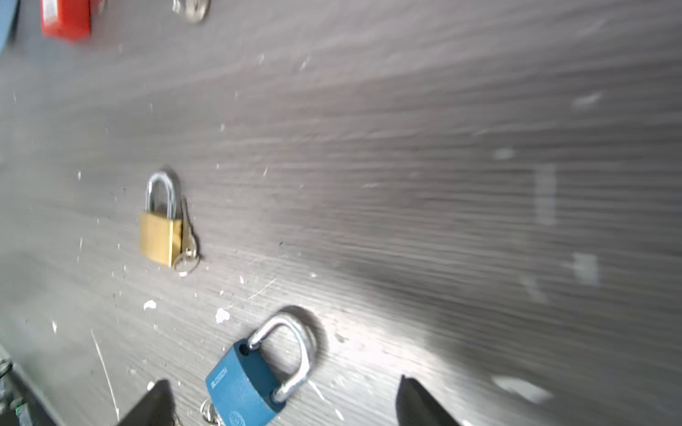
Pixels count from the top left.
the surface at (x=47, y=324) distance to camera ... 0.293 meters
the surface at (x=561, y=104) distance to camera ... 0.098 meters
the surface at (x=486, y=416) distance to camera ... 0.112 meters
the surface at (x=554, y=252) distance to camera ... 0.101 meters
